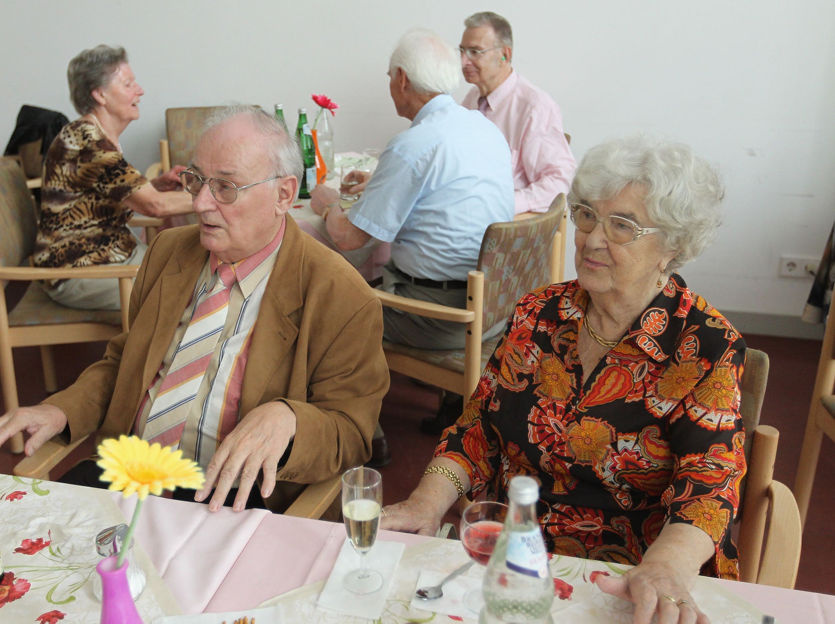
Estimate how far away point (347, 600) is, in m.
1.000
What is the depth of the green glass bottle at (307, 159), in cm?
303.7
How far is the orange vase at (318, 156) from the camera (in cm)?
316.0
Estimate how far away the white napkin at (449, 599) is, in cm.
97.8
